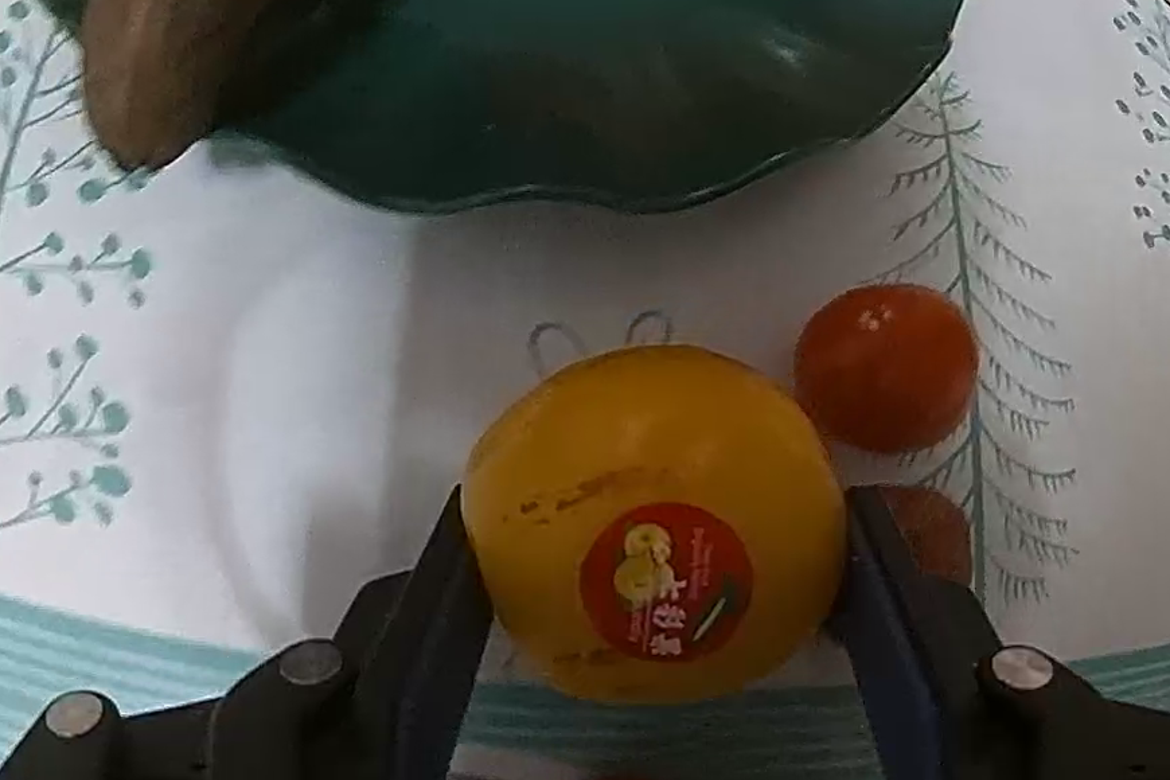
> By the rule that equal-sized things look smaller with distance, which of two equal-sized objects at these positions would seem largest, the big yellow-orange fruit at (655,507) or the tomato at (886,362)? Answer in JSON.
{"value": "the big yellow-orange fruit"}
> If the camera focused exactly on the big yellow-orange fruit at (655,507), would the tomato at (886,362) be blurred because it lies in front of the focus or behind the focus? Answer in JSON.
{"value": "behind the focus"}
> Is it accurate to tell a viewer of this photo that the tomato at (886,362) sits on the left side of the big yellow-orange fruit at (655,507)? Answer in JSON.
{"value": "no"}
